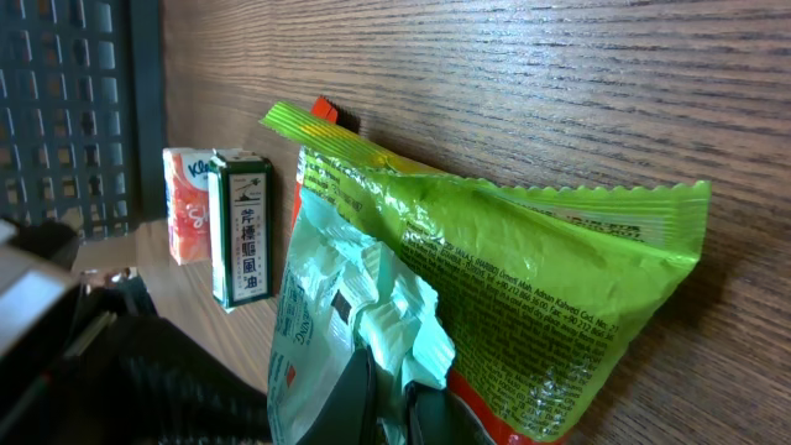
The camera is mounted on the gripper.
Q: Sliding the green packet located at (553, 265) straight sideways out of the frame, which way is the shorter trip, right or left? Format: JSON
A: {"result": "right"}
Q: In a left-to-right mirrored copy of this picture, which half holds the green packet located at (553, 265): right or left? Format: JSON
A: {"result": "left"}
